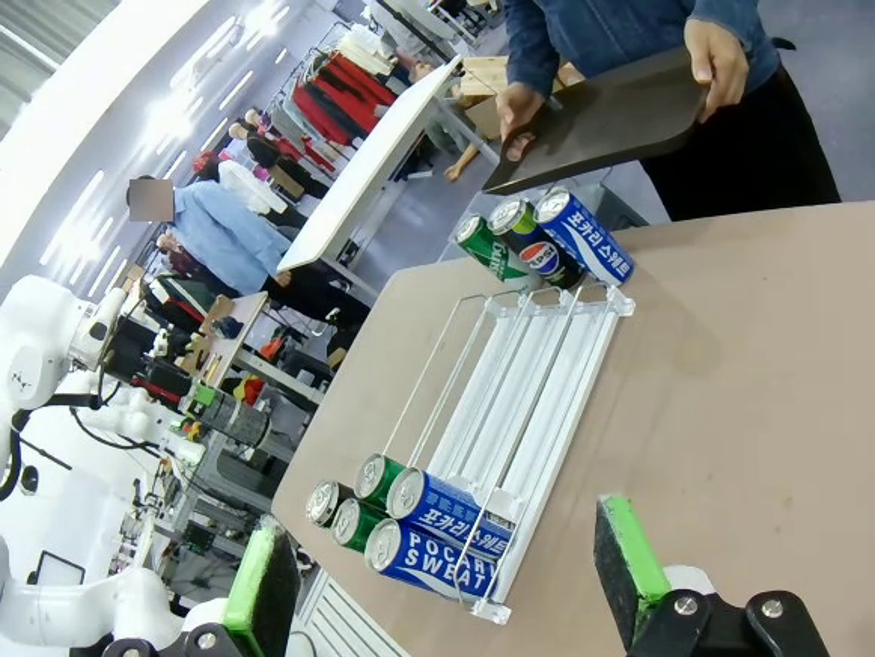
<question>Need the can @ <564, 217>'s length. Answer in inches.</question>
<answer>5.4 inches</answer>
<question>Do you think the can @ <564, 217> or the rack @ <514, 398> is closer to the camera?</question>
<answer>the can</answer>
